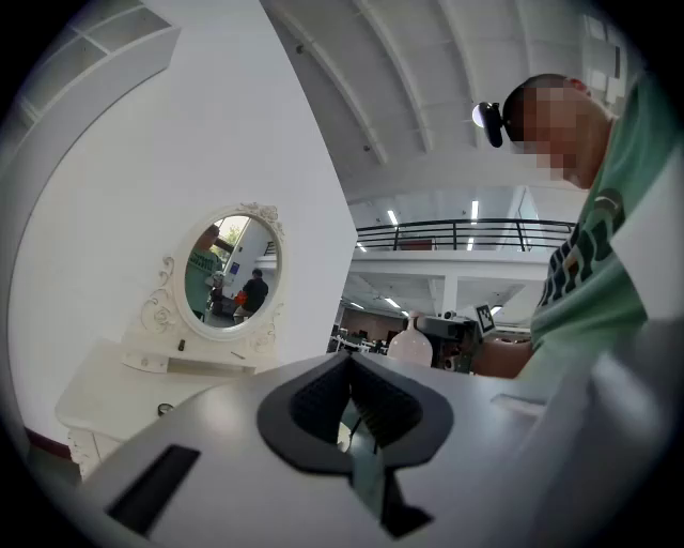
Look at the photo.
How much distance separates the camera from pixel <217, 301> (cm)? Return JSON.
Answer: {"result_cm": 64.3}
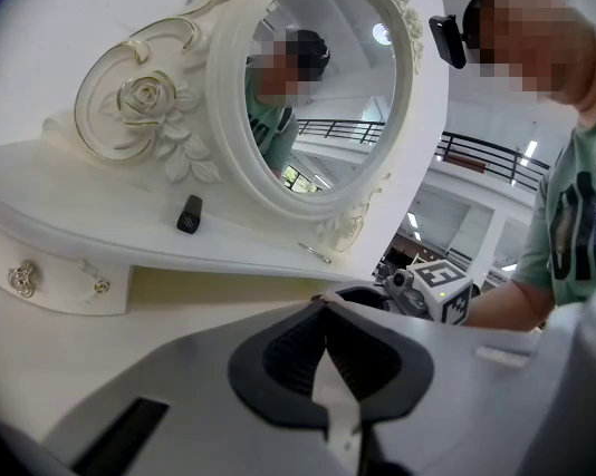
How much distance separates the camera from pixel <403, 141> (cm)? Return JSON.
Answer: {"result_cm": 43.9}
